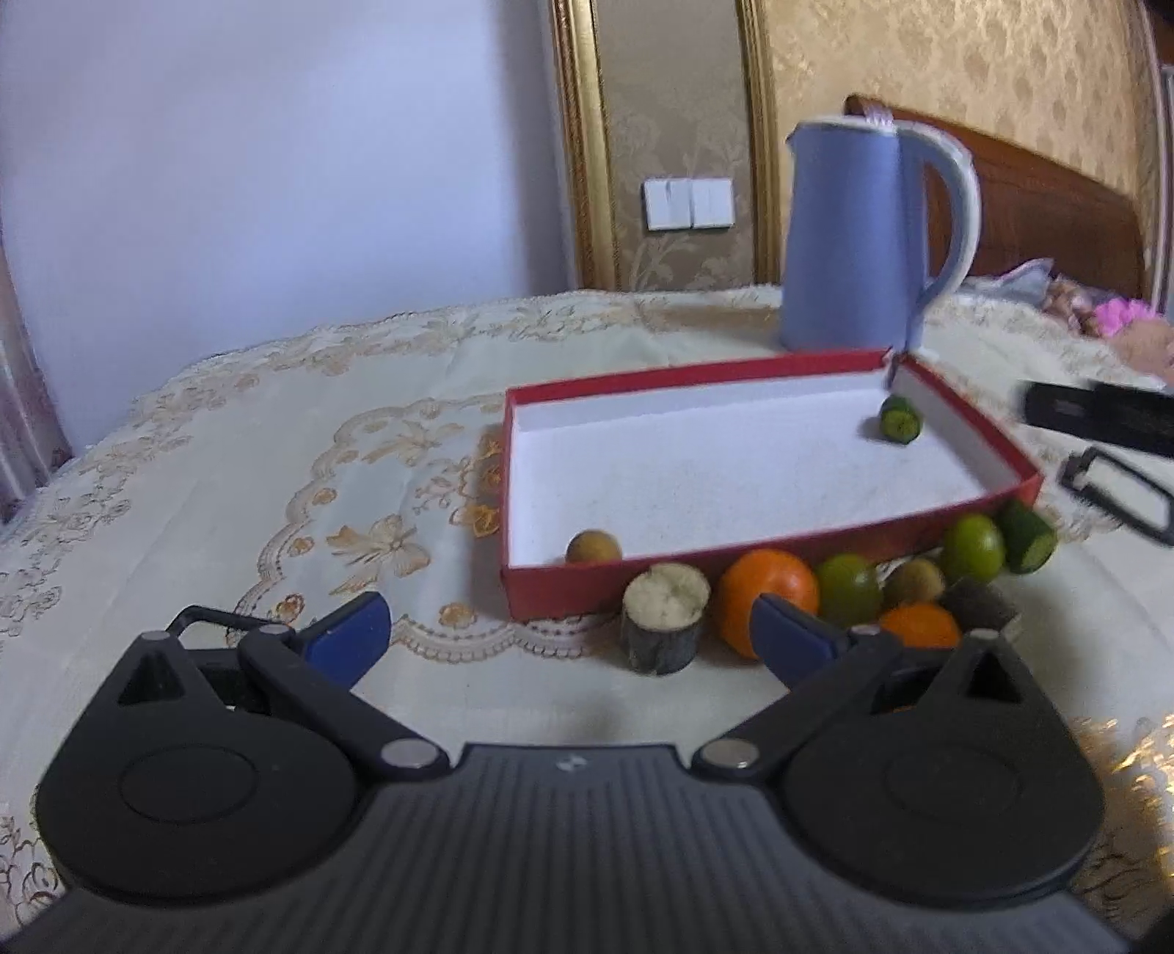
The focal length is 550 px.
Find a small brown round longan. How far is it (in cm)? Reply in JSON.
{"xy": [593, 544], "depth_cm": 24.7}
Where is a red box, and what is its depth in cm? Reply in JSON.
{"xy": [784, 422], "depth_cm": 36.8}
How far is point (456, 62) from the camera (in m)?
0.768
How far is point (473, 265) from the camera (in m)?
0.962
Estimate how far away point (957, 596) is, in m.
0.184
